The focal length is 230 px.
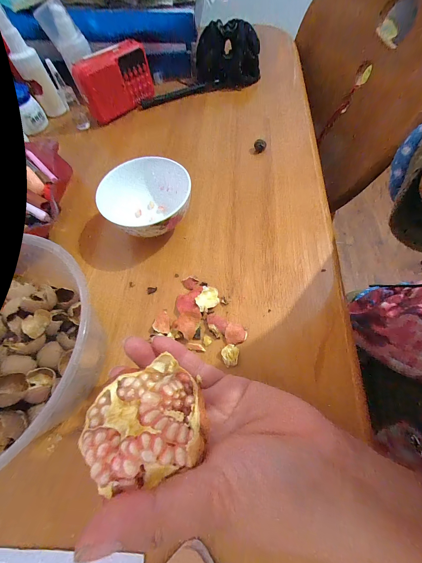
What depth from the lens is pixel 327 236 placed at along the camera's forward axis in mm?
253

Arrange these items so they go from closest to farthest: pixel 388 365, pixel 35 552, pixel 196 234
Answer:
pixel 35 552 < pixel 196 234 < pixel 388 365

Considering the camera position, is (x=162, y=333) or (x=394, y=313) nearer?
(x=162, y=333)

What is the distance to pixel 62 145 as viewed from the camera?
1.282ft

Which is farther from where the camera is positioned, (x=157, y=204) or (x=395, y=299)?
(x=395, y=299)

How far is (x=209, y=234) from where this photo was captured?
269mm

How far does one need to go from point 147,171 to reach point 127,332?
184 millimetres

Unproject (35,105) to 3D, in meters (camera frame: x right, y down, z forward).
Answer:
(-0.284, -0.286, 0.373)

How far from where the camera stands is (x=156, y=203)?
28.5 centimetres

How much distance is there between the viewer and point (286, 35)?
0.477 meters

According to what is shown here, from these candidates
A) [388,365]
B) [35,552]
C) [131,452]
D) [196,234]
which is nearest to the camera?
[131,452]

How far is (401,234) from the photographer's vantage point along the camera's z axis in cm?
24.2

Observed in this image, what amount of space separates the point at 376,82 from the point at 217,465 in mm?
733

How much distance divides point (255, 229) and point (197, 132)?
325mm

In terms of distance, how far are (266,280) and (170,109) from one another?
1.241 ft

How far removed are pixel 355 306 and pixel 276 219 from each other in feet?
0.863

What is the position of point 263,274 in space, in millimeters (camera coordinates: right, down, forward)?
(55, -7, 242)

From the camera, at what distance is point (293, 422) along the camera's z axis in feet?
0.421

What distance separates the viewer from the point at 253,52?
0.427m

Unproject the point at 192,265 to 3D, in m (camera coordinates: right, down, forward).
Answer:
(-0.020, -0.017, 0.249)

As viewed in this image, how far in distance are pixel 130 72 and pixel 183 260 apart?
1.104ft

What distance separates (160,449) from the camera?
0.102 meters

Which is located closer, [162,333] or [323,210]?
[162,333]
